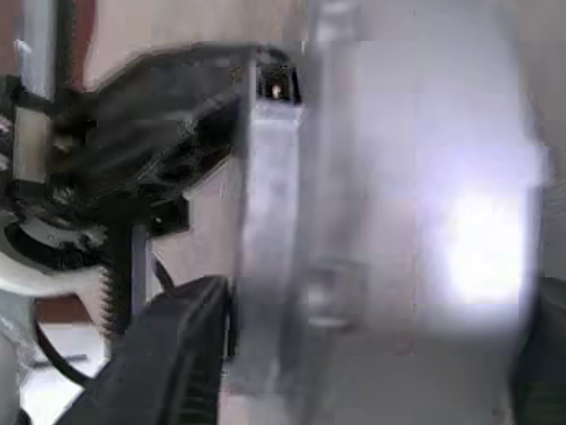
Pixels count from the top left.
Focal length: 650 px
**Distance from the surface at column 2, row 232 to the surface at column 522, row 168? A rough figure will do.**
approx 14 cm

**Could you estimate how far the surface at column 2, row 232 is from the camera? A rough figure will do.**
18 cm, roughly.

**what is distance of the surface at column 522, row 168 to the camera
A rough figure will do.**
Looks like 9 cm.

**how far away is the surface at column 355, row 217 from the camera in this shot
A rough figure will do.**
Depth: 8 cm.

